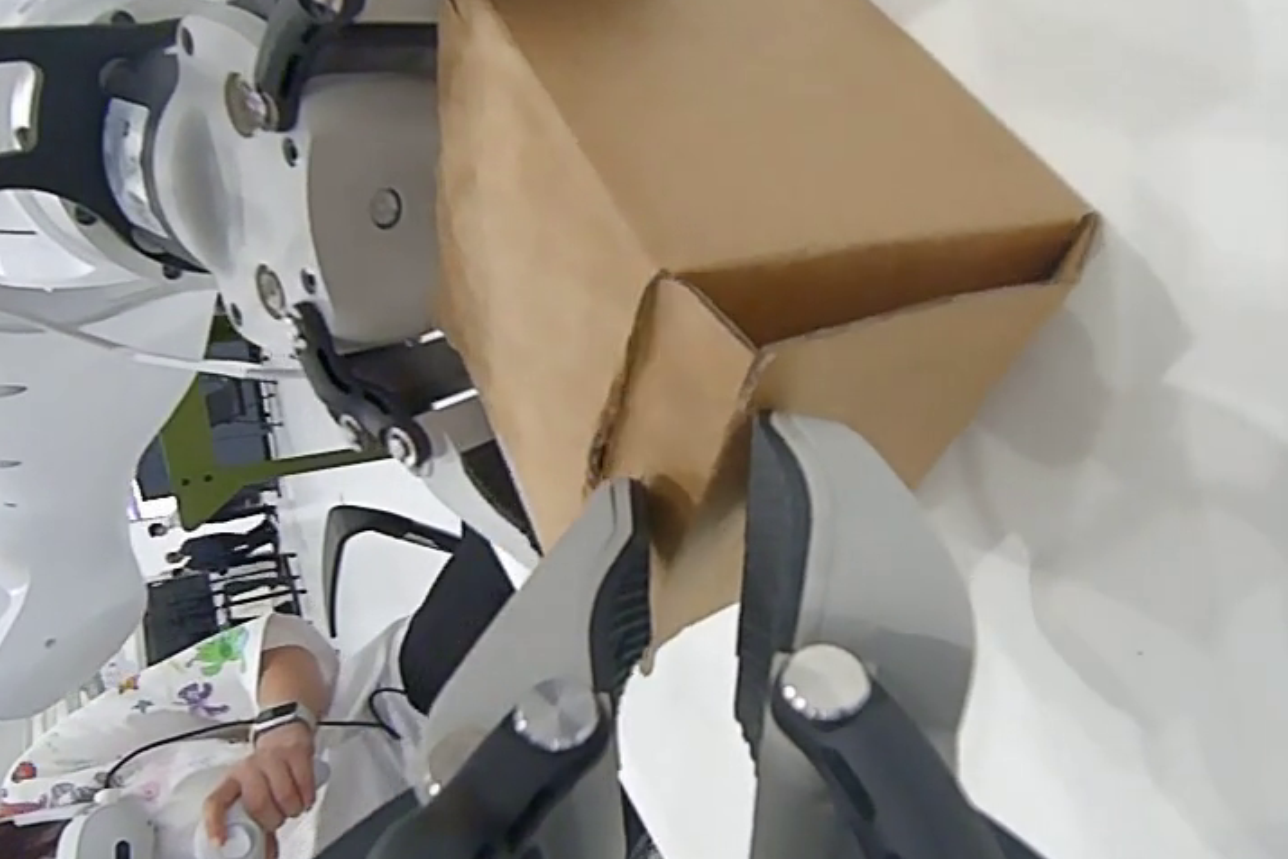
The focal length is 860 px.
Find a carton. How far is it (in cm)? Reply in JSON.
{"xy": [693, 121], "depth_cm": 12.6}
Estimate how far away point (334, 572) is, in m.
1.01
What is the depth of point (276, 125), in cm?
16.0
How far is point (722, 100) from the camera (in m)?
0.13
